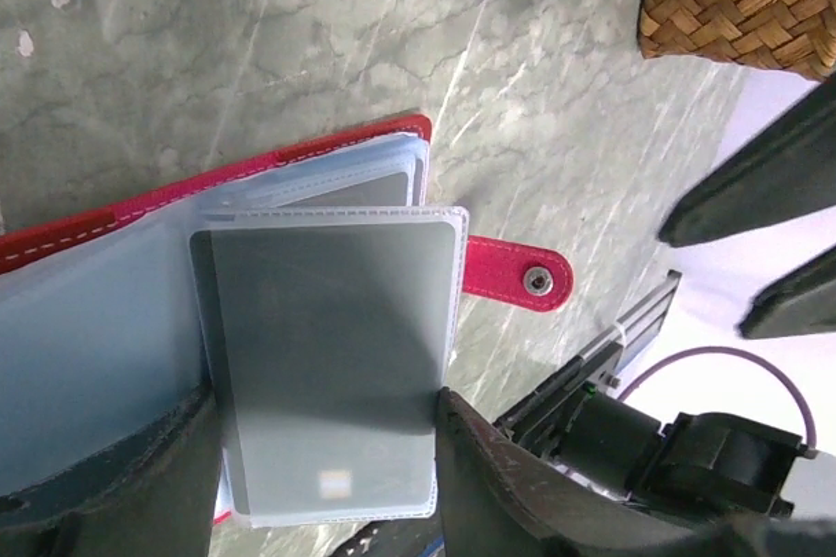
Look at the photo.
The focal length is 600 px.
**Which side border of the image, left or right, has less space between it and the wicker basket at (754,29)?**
Right

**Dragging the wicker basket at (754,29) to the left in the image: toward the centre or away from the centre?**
Toward the centre

